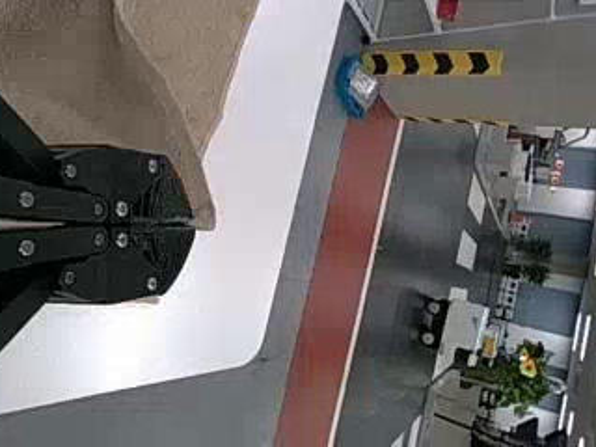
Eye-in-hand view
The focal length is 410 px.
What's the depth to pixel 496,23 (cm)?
203.8 centimetres

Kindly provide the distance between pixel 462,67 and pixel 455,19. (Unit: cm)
27.8 centimetres

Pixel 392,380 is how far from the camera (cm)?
422.7 centimetres

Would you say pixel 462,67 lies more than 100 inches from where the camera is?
Nope

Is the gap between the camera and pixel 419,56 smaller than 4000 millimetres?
Yep

